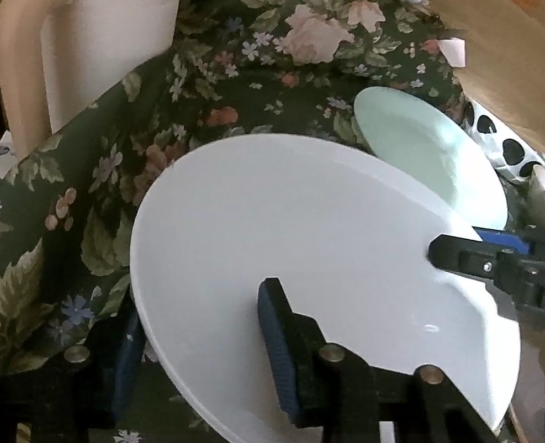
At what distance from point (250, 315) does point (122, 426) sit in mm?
71

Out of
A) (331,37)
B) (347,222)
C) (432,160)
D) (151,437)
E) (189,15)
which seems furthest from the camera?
(432,160)

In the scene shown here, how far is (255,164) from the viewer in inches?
6.83

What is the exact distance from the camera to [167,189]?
135mm

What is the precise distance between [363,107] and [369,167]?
11.0cm

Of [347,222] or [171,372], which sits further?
[347,222]

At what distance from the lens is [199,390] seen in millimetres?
85

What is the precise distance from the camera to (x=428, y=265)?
0.18 m

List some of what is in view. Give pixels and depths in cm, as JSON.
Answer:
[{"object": "cream chair", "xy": [94, 11], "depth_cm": 10.6}, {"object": "large white plate", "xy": [305, 265], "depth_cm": 16.1}, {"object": "floral tablecloth", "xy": [149, 111], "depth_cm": 15.9}, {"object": "pale green plate", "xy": [426, 151], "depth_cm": 31.0}]

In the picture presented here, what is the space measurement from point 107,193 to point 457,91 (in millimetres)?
383

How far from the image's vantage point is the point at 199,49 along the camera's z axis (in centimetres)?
25.1

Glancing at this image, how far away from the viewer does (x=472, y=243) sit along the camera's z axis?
0.16 metres

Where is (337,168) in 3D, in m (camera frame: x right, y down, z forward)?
(0.040, -0.031, 0.199)

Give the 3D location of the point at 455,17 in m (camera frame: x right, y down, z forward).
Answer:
(0.257, -0.254, 0.340)

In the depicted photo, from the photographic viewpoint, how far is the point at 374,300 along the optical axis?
16.0 centimetres

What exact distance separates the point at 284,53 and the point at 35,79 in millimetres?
217

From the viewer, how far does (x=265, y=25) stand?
0.25 m

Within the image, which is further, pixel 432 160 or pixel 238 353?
pixel 432 160
